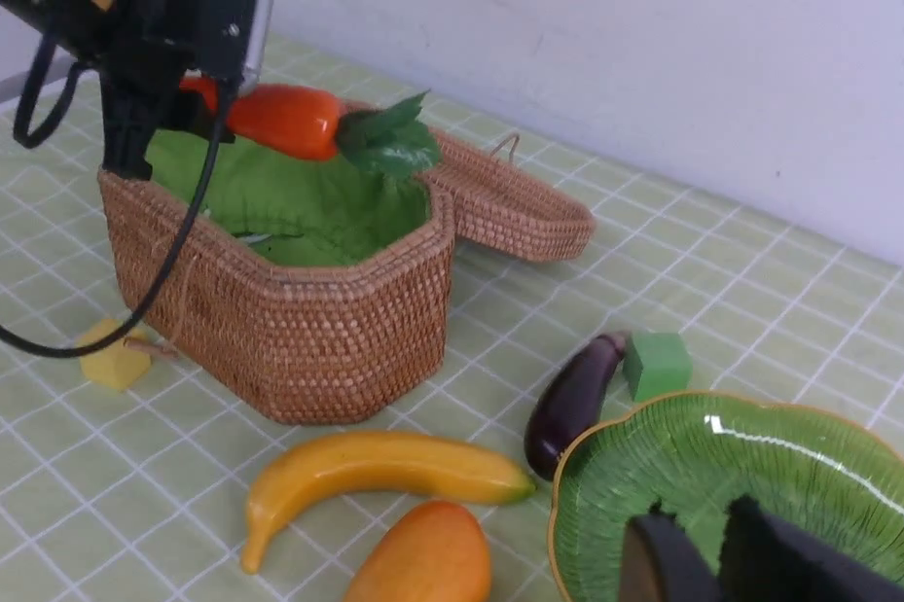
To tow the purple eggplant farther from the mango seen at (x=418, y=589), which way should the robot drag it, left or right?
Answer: Right
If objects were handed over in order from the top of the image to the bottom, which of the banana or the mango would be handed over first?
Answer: The banana
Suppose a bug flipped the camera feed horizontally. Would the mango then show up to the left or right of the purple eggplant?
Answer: Right
